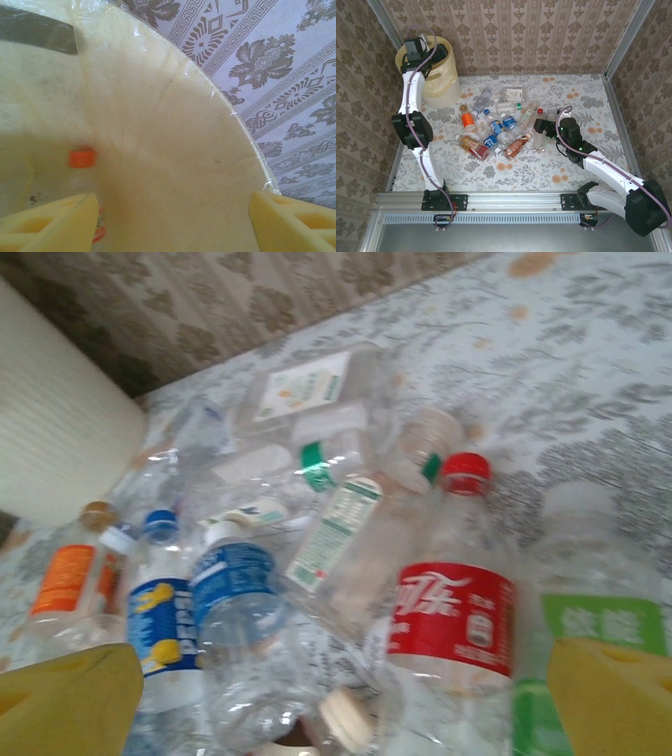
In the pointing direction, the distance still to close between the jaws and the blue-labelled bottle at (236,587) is 145mm.
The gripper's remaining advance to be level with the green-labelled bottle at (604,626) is 53mm.
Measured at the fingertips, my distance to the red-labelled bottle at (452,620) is 105mm.
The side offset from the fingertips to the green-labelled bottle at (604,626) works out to 103mm right.
